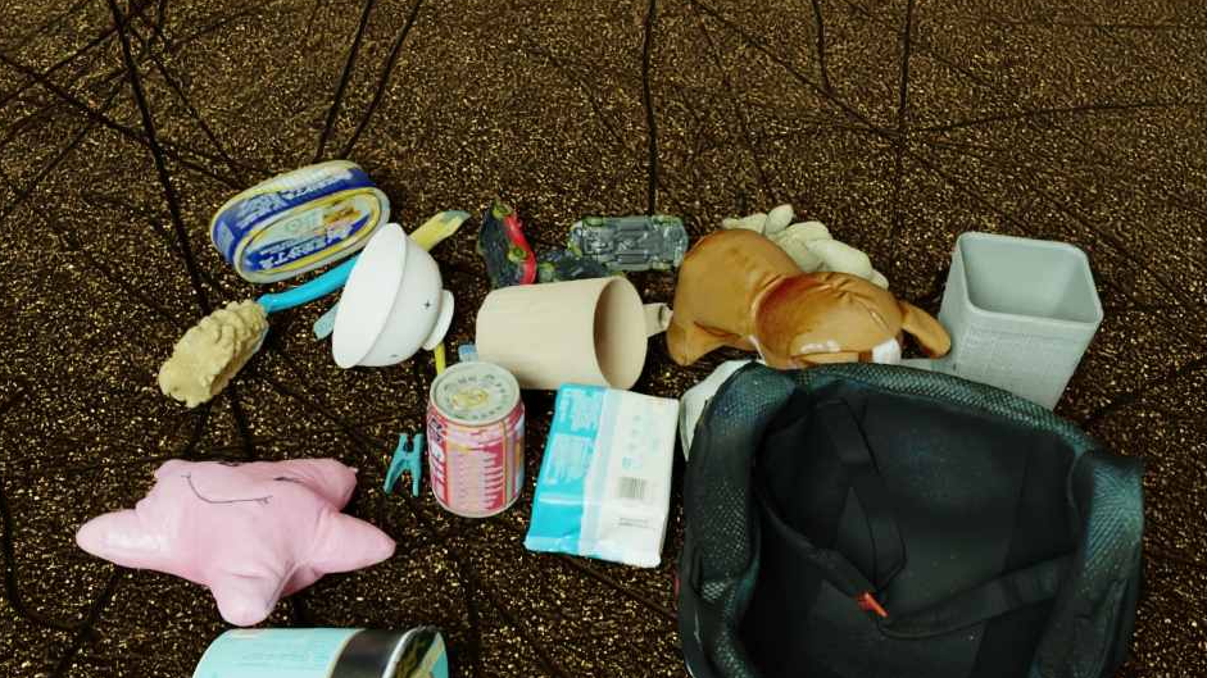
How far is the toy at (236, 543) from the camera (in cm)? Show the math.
Opposite edges: (78, 533), (395, 545)
True size ≈ 20.7 cm
Apparent size = √((395 − 78)² + (545 − 533)²) = 317 px
Focal length ≈ 1180 px
Distance from the camera = focal length × true size / apparent size = 1180 × 20.7 / 317 = 77.1 cm
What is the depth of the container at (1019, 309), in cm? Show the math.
Opposite edges: (947, 278), (1098, 327)
True size ≈ 11.4 cm
Apparent size = √((1098 − 947)² + (327 − 278)²) = 159 px
Distance from the camera = focal length × true size / apparent size = 1180 × 11.4 / 159 = 84.6 cm
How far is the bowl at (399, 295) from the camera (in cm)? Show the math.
Opposite edges: (392, 223), (392, 364)
True size ≈ 11.1 cm
Apparent size = 364 − 223 = 141 px
Distance from the camera = focal length × true size / apparent size = 1180 × 11.1 / 141 = 92.9 cm
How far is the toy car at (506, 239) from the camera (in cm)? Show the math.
Opposite edges: (494, 199), (524, 284)
True size ≈ 7.7 cm
Apparent size = √((524 − 494)² + (284 − 199)²) = 90 px
Distance from the camera = focal length × true size / apparent size = 1180 × 7.7 / 90 = 101.0 cm
